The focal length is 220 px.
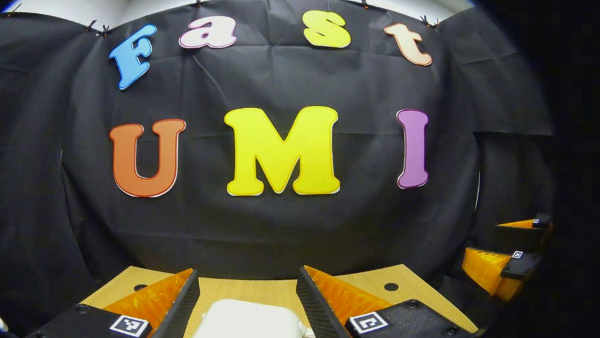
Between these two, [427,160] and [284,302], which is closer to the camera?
[284,302]

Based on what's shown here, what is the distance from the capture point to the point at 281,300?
513mm

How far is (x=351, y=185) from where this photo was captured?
0.634m

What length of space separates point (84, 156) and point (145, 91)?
1.206 feet

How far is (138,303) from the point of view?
65 millimetres

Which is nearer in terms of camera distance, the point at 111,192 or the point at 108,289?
the point at 108,289

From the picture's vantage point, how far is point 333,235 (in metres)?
0.642

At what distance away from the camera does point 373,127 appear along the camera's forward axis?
0.642m

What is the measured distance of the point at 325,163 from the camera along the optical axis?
2.042 feet

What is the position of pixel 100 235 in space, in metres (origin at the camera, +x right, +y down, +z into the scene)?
(-0.739, 0.284, 0.505)

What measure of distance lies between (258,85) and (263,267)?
0.650 metres

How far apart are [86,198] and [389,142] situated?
108.9 centimetres

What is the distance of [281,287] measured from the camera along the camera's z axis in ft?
1.925

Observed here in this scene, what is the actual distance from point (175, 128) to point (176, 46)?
1.270 feet

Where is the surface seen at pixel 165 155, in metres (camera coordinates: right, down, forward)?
(-0.412, -0.054, 0.564)

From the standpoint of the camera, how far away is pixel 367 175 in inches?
25.13

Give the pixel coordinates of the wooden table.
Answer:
[266, 289]
